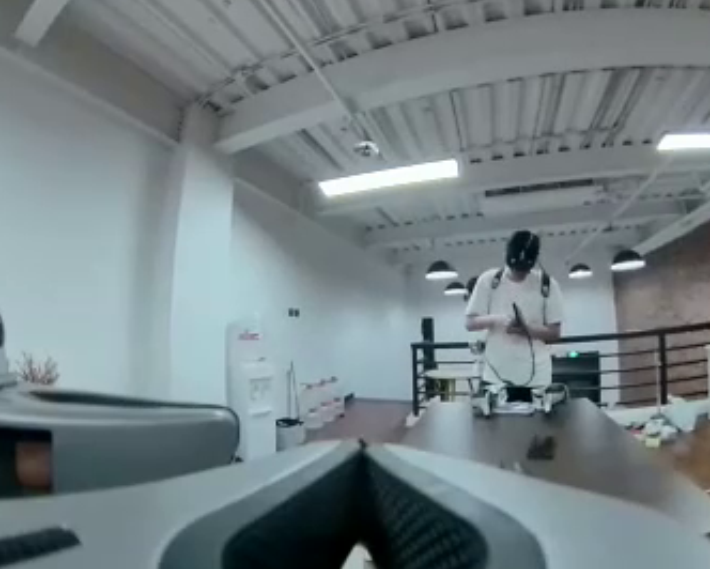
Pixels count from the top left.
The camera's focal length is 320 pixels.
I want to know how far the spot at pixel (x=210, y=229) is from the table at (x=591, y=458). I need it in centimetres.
267.0 centimetres

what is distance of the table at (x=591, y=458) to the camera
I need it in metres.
0.741 metres

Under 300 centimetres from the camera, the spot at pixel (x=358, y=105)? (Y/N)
Y

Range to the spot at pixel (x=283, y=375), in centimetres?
356.9 centimetres

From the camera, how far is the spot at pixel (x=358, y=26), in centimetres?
169.3 centimetres

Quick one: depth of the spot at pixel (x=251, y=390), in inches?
105.9 inches

